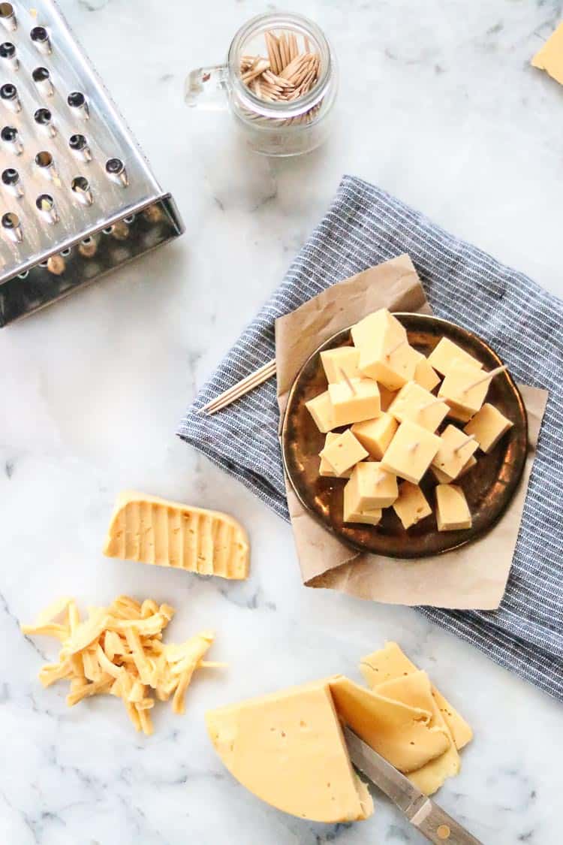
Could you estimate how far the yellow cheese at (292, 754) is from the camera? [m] Around 0.778 m
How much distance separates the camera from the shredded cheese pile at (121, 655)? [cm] Around 79.9 cm
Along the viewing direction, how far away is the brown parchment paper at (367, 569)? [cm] Around 78.7 cm
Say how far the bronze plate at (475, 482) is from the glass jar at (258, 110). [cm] Around 25.3 cm
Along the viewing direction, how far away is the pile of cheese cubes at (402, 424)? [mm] Around 741 mm
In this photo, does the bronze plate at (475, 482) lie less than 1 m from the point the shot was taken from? Yes
